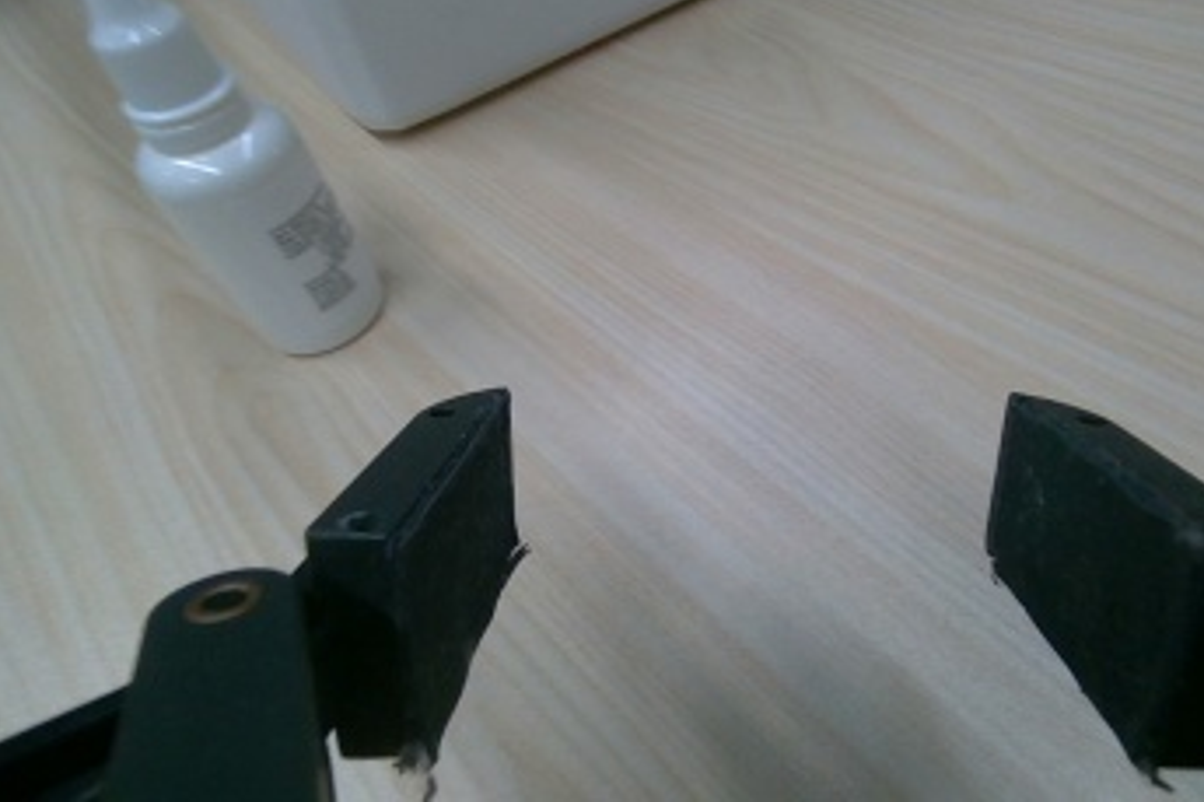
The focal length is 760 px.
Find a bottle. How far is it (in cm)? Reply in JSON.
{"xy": [243, 201], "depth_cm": 14.9}
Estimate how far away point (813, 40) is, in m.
0.247
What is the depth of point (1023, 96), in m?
0.219
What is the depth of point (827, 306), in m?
0.177
